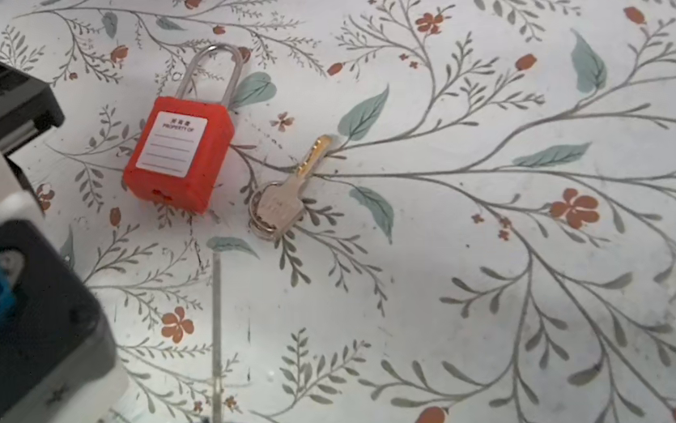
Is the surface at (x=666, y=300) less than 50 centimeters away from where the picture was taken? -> yes
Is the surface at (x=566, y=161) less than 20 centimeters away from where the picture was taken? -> no
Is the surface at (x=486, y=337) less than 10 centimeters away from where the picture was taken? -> no
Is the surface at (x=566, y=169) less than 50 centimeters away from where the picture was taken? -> yes
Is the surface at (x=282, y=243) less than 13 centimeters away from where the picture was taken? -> no
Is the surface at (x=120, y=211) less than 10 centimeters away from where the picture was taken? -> no
